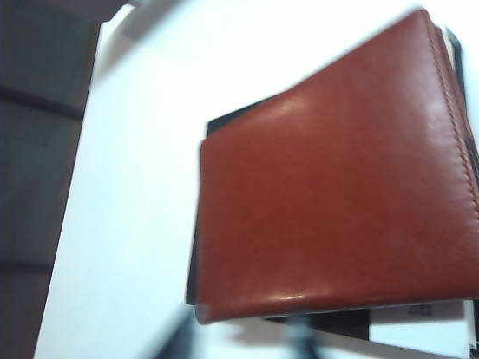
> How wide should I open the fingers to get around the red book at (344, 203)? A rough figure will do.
145 mm
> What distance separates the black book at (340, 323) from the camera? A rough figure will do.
231 mm
